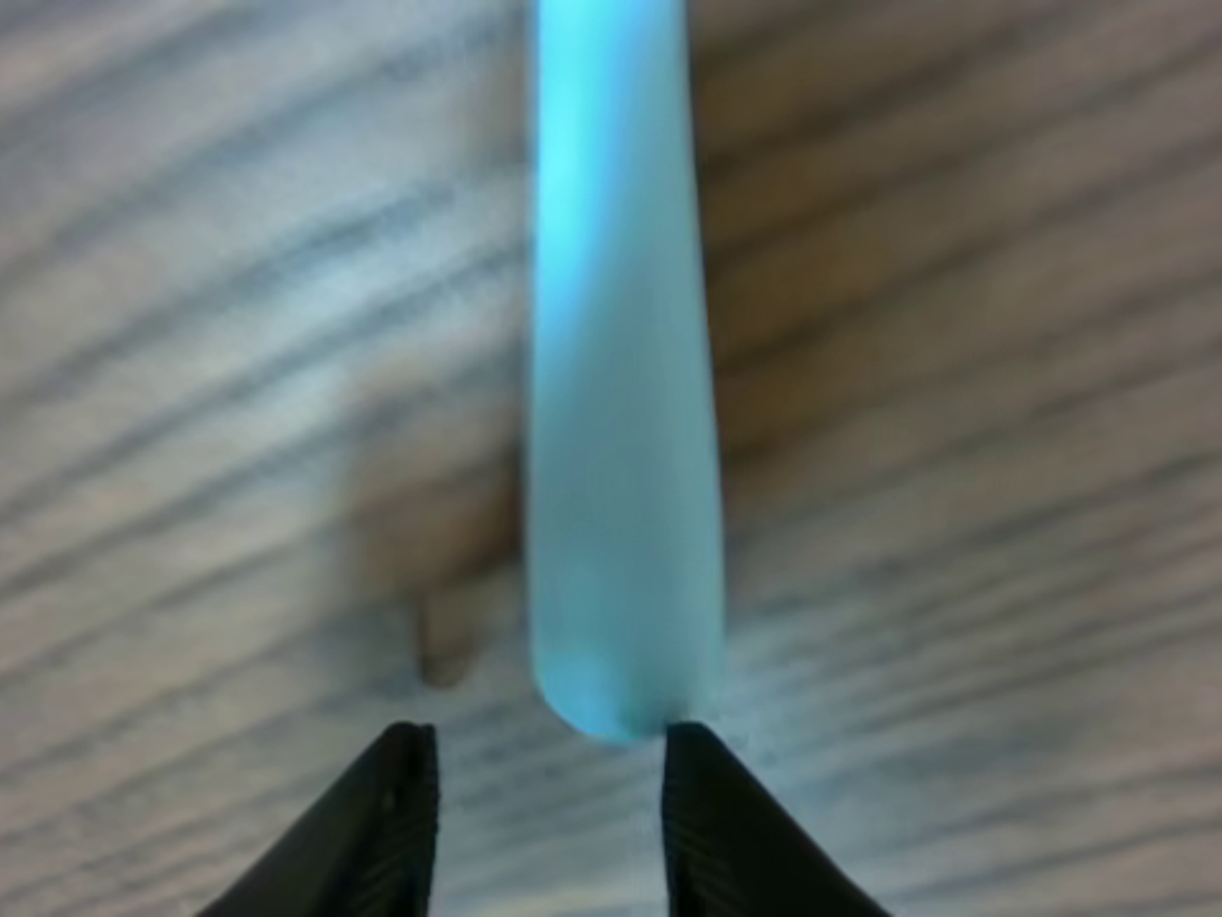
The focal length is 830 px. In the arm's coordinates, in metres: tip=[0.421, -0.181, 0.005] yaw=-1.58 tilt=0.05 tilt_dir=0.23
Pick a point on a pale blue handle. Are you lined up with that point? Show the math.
Pale blue handle: at (627, 576)
Going straight down, the gripper lands at: (537, 704)
Offset right in the image ~ 0.010 m
Offset up in the image ~ 0.023 m
Image right, in the arm's axes = (cos(yaw), sin(yaw)) = (cos(-1.58), sin(-1.58)) = (-0.009, -1.000)
Image up, in the arm's axes = (-sin(yaw), cos(yaw)) = (1.000, -0.009)
Move = offset right * image right + offset up * image up = 0.010 * (-0.009, -1.000) + 0.023 * (1.000, -0.009) = (0.023, -0.010) m
Goal = tip + move = (0.421, -0.181) + (0.023, -0.010) = (0.444, -0.191) m
Distance to move = sqrt(0.023**2 + (-0.010)**2) = 0.025 m
Lined up (within 0.02 m)? 0.025 >= 0.02, so no
